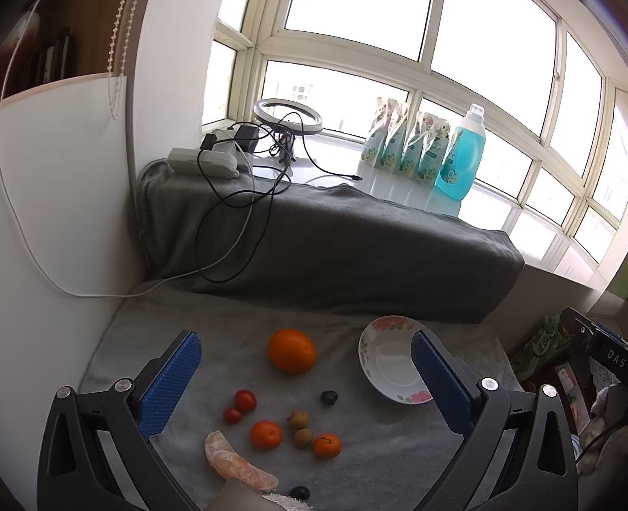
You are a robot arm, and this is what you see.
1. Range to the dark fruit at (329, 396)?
32.3 centimetres.
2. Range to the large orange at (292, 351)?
34.8 centimetres.
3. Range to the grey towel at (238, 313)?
41.8 centimetres.
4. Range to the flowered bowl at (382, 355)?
40.4 centimetres.
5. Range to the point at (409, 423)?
30.4 centimetres.
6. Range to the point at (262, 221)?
39.8 centimetres.
